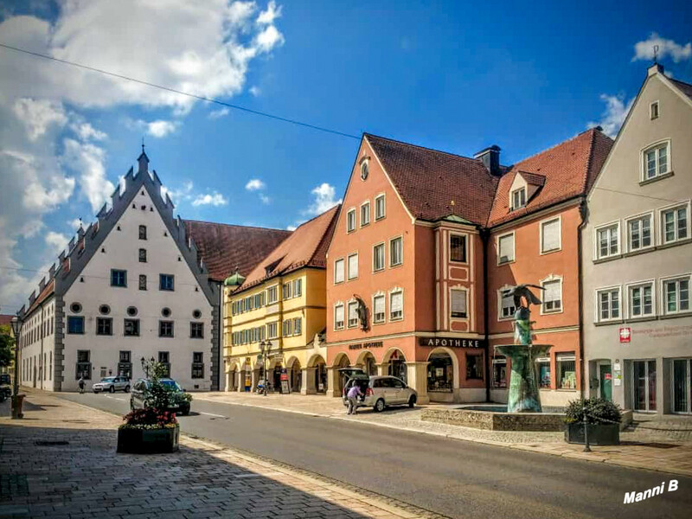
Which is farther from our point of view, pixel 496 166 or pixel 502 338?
pixel 496 166

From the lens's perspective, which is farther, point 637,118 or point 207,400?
point 207,400

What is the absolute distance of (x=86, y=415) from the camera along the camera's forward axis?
99.0 ft

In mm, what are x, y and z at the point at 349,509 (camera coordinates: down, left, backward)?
(3501, -55, -9734)

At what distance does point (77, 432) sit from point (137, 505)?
12790 mm

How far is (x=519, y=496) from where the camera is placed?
11133mm

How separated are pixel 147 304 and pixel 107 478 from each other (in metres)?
63.7

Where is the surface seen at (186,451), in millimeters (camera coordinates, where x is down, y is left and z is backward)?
(4581, 3816, -16594)

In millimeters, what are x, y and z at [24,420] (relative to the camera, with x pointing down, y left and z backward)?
(6128, 12206, -26359)

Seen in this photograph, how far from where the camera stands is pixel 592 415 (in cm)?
1802

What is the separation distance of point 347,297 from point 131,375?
33474 millimetres

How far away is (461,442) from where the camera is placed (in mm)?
19891

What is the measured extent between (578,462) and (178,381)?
62868mm

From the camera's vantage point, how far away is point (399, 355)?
4062 cm

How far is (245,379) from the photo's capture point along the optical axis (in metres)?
66.2

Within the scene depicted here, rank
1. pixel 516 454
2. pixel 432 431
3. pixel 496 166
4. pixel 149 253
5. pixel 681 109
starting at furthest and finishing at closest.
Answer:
pixel 149 253
pixel 496 166
pixel 681 109
pixel 432 431
pixel 516 454

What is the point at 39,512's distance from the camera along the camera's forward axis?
923 centimetres

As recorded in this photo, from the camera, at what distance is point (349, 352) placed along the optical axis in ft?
148

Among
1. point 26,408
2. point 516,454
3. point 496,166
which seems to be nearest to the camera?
point 516,454

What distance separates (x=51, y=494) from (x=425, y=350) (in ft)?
94.1

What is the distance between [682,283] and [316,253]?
3033 centimetres

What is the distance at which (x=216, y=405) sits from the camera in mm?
40469

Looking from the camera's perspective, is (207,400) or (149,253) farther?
(149,253)
